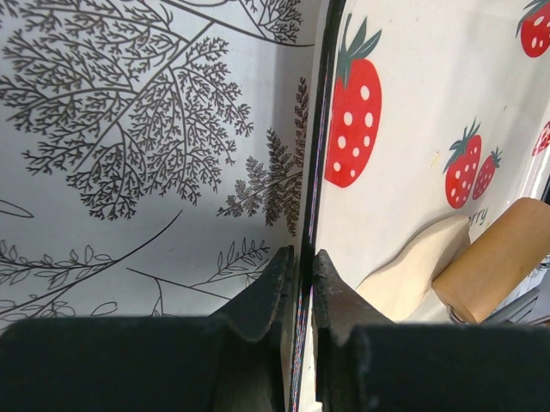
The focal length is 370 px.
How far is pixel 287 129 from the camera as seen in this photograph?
131mm

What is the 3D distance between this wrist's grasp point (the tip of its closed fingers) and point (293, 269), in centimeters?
2.4

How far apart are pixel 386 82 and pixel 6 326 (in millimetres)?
152

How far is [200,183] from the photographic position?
0.382 ft

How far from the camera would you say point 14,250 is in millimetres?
91

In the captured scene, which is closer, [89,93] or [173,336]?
[173,336]

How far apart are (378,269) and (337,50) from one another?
0.125 metres

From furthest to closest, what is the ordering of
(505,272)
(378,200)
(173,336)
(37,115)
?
1. (505,272)
2. (378,200)
3. (37,115)
4. (173,336)

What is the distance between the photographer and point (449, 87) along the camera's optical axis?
0.188 meters

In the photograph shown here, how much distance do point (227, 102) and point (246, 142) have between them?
0.015 metres

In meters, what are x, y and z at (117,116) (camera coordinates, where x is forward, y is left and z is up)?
(0.095, 0.039, 0.022)

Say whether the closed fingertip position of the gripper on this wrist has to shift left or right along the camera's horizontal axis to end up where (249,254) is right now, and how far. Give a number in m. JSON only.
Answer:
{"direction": "left", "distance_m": 0.020}

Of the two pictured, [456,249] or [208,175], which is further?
[456,249]

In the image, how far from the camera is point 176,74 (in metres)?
0.100

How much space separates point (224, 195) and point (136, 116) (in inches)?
1.48

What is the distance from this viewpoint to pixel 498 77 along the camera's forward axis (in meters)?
0.221

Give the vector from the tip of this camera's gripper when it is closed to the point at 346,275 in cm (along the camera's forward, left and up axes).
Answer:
(3.9, -2.6, -1.6)

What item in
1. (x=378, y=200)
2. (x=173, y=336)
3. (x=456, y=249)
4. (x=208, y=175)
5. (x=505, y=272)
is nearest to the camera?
(x=173, y=336)

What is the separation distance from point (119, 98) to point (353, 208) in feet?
0.360

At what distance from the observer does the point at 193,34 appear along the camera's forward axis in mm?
99

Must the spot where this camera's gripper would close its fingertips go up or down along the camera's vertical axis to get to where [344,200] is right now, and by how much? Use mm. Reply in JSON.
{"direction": "up", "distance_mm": 23}

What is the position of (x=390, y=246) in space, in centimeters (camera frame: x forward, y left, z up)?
(20.6, -6.6, -2.3)

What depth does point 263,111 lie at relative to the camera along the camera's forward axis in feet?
0.398

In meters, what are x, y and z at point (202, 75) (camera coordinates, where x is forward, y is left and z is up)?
(0.105, 0.020, 0.036)

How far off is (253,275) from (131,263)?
49 millimetres

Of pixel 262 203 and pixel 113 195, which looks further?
pixel 262 203

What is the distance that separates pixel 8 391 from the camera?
32 millimetres
